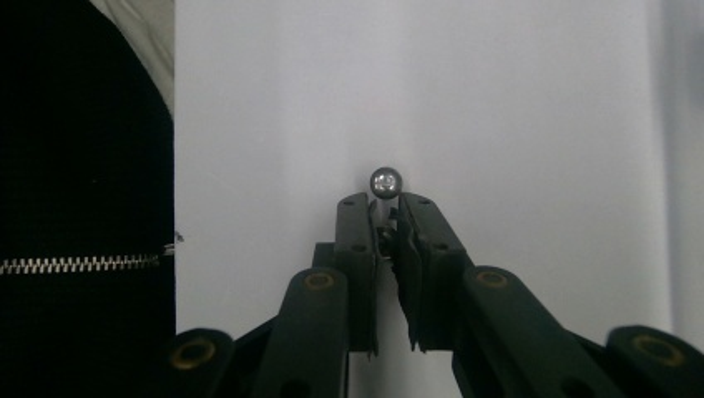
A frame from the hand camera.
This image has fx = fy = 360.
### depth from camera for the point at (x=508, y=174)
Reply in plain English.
11 centimeters.

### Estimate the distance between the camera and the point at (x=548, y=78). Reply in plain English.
11 centimeters or so.

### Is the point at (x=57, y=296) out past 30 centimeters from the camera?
Nope.

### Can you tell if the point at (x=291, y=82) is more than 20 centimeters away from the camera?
Nope.

